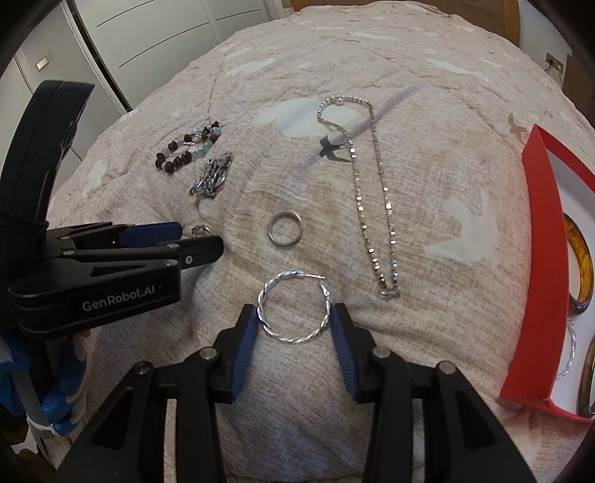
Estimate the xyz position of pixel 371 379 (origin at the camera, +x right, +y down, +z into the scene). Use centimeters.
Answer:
(2.6, 4.4, 6.6)

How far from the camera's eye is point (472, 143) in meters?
0.123

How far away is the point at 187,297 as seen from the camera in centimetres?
12.8

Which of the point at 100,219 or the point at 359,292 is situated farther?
the point at 100,219

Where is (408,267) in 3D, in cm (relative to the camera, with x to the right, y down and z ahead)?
(5.4, 0.8, 9.8)

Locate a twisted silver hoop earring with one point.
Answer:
[297, 340]

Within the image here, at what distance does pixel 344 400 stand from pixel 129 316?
0.095m

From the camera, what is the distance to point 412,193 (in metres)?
0.115

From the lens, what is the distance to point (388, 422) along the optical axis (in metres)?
0.045

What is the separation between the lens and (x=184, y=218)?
0.510 feet

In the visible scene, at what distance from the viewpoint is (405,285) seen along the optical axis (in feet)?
0.311

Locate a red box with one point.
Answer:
[539,222]

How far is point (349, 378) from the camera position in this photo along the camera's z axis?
2.85 inches

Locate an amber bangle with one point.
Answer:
(584, 260)

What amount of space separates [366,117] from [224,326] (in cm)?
17.9

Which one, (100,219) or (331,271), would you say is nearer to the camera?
(331,271)

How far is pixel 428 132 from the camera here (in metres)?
0.136

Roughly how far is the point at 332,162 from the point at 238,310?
0.105 m

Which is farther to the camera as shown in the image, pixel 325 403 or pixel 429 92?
pixel 429 92

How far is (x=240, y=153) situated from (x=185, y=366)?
6.03 inches
